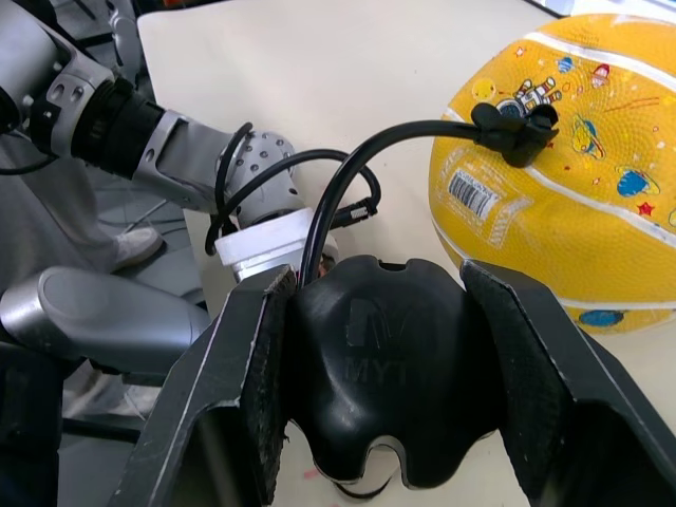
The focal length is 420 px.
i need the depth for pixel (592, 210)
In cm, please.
18.6cm

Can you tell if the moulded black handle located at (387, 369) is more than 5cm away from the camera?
Yes

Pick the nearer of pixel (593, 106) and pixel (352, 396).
Pixel (352, 396)

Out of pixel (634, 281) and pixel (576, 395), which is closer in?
Pixel (576, 395)

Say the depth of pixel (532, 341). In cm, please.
6.5cm

